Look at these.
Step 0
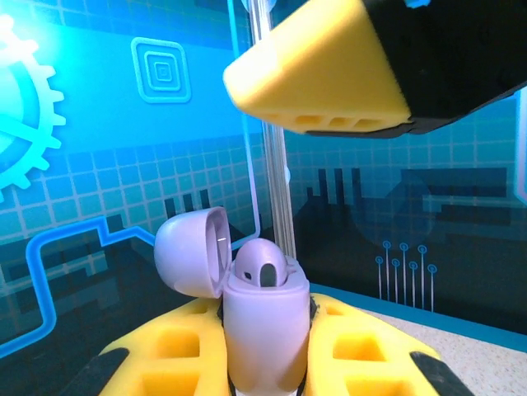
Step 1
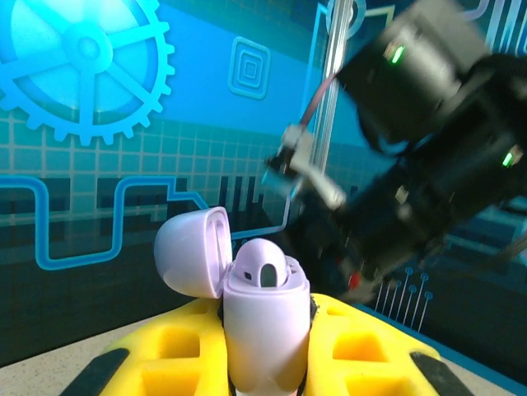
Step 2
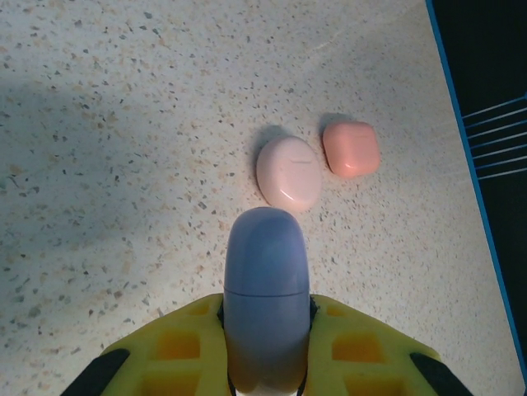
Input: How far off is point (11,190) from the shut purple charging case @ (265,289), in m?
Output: 0.109m
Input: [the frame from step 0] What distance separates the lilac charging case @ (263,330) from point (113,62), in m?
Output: 0.597m
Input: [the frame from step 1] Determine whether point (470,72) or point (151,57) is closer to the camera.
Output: point (470,72)
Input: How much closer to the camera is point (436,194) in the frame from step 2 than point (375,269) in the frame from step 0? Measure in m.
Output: 0.344m
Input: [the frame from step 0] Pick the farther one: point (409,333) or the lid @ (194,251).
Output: point (409,333)
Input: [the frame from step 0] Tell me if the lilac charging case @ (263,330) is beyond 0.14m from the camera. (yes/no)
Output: no
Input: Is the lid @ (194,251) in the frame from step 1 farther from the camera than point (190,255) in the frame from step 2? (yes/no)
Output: no
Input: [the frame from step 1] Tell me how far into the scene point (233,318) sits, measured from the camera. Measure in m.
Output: 0.067m
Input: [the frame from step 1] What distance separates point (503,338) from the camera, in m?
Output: 0.647m
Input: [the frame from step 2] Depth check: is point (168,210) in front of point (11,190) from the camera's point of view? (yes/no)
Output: no
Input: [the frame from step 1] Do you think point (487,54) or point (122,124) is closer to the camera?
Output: point (487,54)
